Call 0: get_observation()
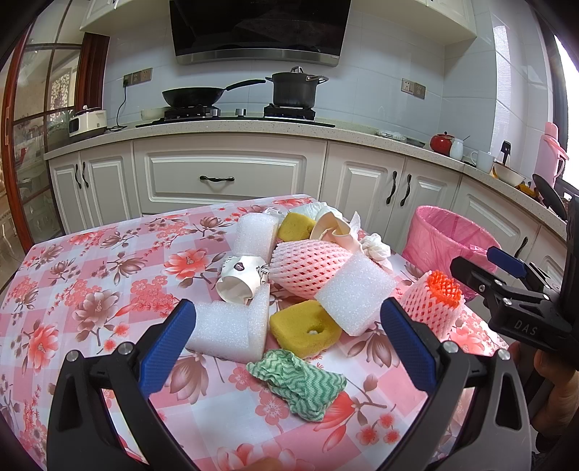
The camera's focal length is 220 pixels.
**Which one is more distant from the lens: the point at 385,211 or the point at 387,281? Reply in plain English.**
Of the point at 385,211 and the point at 387,281, the one farther from the camera is the point at 385,211.

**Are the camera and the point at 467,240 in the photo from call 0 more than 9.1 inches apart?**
yes

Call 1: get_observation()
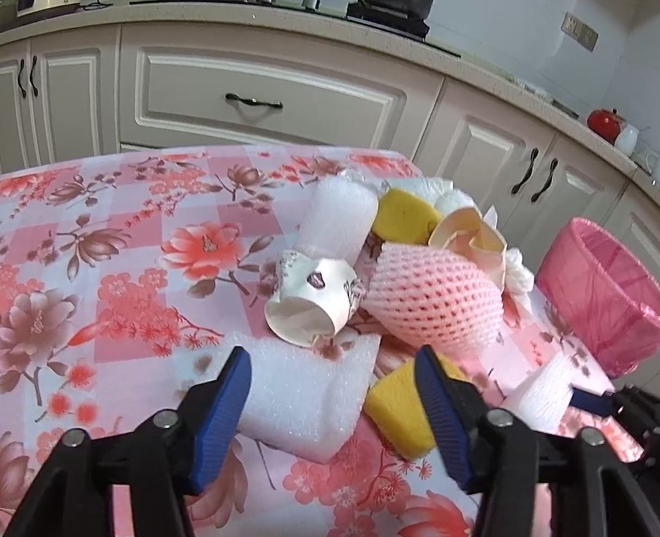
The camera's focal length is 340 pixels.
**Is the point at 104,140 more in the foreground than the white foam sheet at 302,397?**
no

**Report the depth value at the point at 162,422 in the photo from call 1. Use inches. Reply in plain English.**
The point at 162,422 in the photo from call 1 has a depth from the camera of 2.8 inches.

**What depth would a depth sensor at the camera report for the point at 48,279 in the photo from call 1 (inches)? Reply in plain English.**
Relative to the camera, the point at 48,279 in the photo from call 1 sits at a depth of 8.2 inches.

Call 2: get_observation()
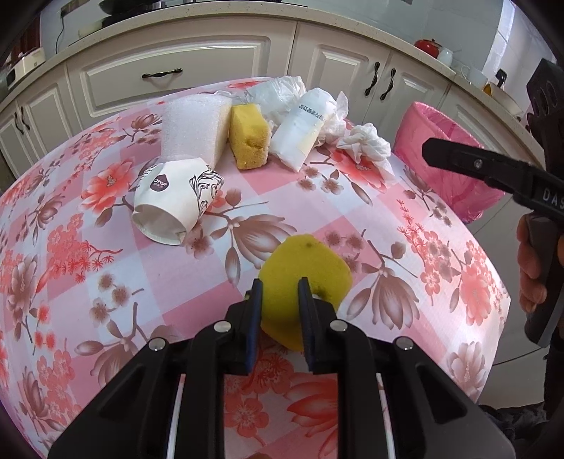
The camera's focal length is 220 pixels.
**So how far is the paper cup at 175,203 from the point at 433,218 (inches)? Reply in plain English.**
The paper cup at 175,203 and the point at 433,218 are 10.8 inches apart.

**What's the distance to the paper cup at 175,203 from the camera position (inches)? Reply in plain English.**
The image puts the paper cup at 175,203 at a depth of 4.8 inches.

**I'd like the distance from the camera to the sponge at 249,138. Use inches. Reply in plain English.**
Judging by eye, the sponge at 249,138 is 6.8 inches from the camera.

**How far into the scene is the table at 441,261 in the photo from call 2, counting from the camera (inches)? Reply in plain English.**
The camera depth at the table at 441,261 in the photo from call 2 is 7.4 inches.

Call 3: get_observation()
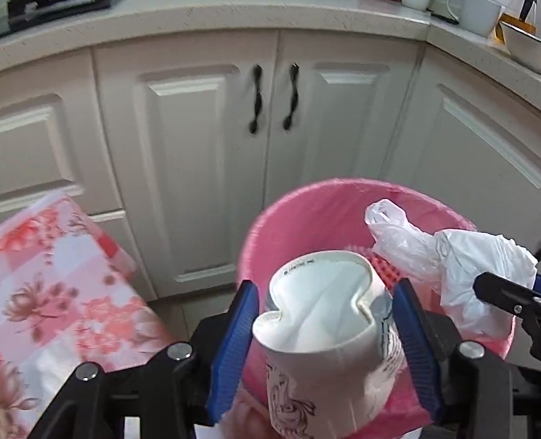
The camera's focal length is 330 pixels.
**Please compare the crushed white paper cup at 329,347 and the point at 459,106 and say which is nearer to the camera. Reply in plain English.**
For the crushed white paper cup at 329,347 versus the point at 459,106, closer to the camera is the crushed white paper cup at 329,347.

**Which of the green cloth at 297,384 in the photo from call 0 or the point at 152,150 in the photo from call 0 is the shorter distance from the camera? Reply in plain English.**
Between the green cloth at 297,384 in the photo from call 0 and the point at 152,150 in the photo from call 0, the one that comes first in depth is the green cloth at 297,384 in the photo from call 0.

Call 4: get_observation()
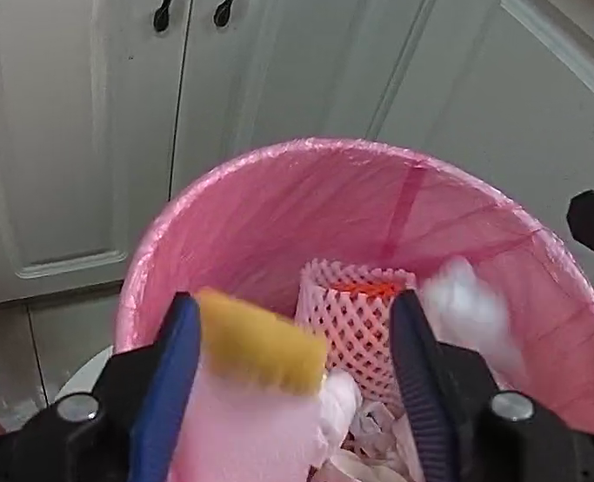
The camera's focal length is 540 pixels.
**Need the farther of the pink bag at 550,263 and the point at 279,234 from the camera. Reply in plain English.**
Of the pink bag at 550,263 and the point at 279,234, the more remote from the camera is the point at 279,234.

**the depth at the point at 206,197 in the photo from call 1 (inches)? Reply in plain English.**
Looking through the camera, the point at 206,197 in the photo from call 1 is about 13.2 inches away.

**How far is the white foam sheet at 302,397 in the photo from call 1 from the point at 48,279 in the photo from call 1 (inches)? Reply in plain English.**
Measured point to point, the white foam sheet at 302,397 in the photo from call 1 and the point at 48,279 in the photo from call 1 are 9.1 inches apart.

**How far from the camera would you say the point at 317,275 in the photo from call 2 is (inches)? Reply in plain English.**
Seen from the camera, the point at 317,275 in the photo from call 2 lies at a depth of 4.8 inches.

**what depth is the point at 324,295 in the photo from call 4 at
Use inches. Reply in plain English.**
Along the camera's viewing axis, the point at 324,295 in the photo from call 4 is 12.6 inches out.

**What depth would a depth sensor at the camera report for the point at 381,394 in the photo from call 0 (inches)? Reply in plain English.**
The image puts the point at 381,394 in the photo from call 0 at a depth of 6.7 inches.

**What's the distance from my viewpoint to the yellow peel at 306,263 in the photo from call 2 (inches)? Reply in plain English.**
The yellow peel at 306,263 in the photo from call 2 lies at roughly 4.9 inches from the camera.

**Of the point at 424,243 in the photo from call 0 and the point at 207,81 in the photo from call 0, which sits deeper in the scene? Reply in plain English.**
Depth comparison of the point at 424,243 in the photo from call 0 and the point at 207,81 in the photo from call 0: the farther is the point at 207,81 in the photo from call 0.

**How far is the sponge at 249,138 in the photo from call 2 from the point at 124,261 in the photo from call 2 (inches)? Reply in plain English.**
The sponge at 249,138 in the photo from call 2 and the point at 124,261 in the photo from call 2 sit about 5.7 inches from each other.

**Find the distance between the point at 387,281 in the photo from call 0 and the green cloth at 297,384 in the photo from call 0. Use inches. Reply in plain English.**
Straight-line distance, the point at 387,281 in the photo from call 0 to the green cloth at 297,384 in the photo from call 0: 4.5 inches.

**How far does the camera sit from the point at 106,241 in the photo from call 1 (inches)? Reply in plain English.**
The point at 106,241 in the photo from call 1 is at a depth of 10.1 inches.

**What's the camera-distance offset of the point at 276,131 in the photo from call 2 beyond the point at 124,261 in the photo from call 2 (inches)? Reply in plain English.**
From the viewpoint, the point at 276,131 in the photo from call 2 is farther than the point at 124,261 in the photo from call 2 by approximately 2.9 inches.

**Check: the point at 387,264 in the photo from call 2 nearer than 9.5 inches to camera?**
yes

